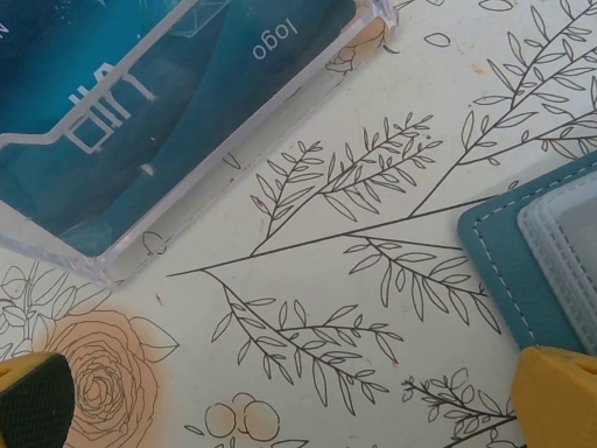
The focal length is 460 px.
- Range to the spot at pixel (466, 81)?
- around 11.0 centimeters
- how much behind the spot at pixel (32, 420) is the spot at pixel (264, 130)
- around 3.9 centimeters
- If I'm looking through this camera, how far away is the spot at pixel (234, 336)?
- around 11.6 centimeters
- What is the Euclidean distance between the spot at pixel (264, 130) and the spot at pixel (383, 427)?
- around 7.7 centimeters
